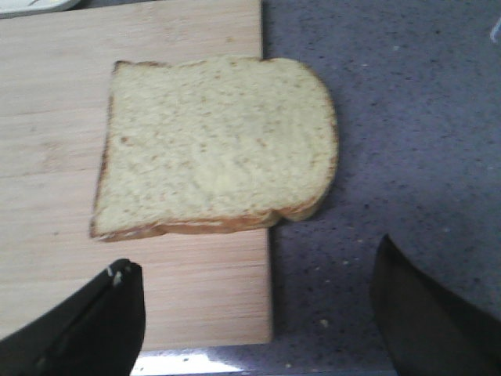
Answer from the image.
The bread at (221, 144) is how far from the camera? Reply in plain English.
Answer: Roughly 0.233 meters.
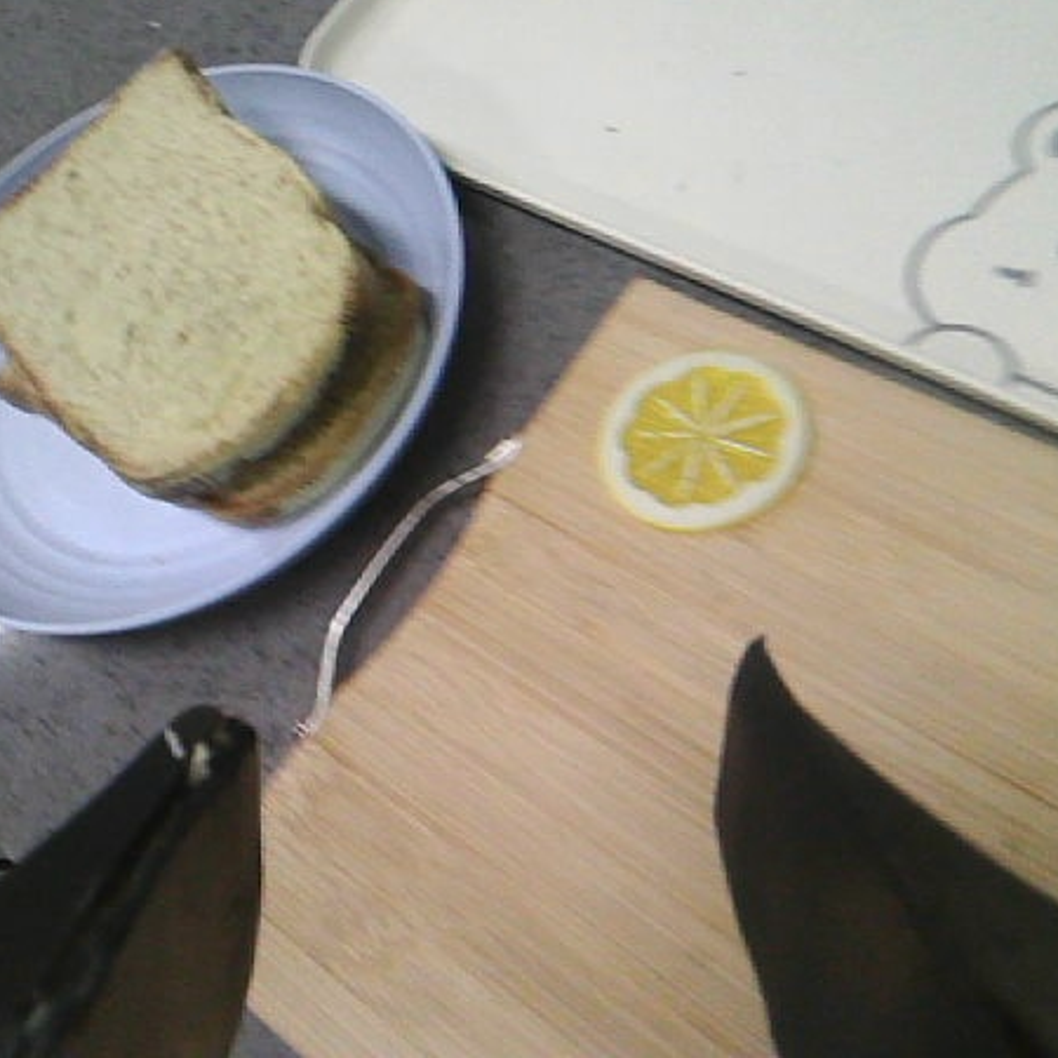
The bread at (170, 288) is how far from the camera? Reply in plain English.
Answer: Roughly 0.364 meters.
